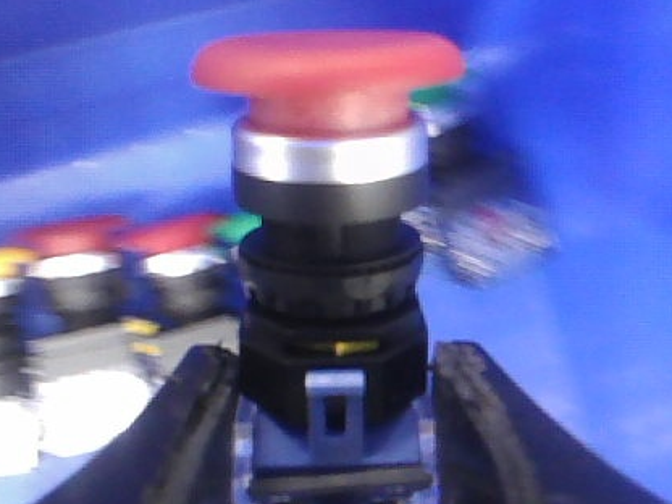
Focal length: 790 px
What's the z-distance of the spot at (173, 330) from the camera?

about 25.4 cm

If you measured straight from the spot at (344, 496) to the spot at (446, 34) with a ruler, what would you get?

about 22.2 cm

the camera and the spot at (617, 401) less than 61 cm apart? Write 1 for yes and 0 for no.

1

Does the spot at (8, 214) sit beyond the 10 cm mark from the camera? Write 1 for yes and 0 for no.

1

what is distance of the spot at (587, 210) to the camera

about 27.2 cm

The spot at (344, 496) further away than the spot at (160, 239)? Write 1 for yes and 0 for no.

0

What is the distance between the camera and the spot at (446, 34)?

about 29.5 cm

